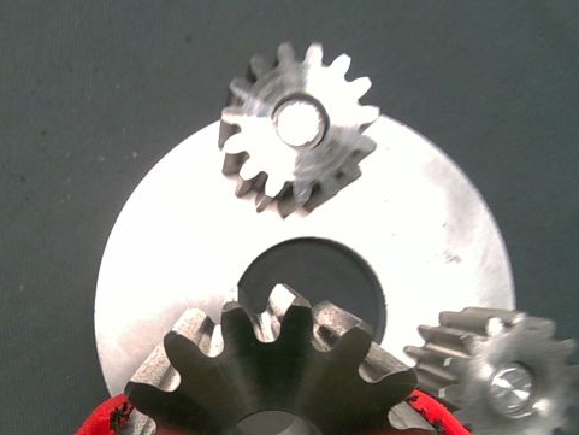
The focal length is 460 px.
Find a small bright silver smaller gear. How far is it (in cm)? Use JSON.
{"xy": [495, 364], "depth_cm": 12.7}
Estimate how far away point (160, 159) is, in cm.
14.5
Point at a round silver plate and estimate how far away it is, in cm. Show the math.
Position in the image: (184, 240)
Opposite edges: (101, 266), (493, 222)
Size in the image = sqrt((493 - 101)^2 + (266 - 222)^2) = 394 px
Physical size: about 12.9 cm
Distance from the camera = focal length * physical size / size in the image = 460 * 12.9 / 394 = 15.1 cm
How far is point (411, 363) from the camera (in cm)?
14.8
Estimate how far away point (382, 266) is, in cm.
14.9
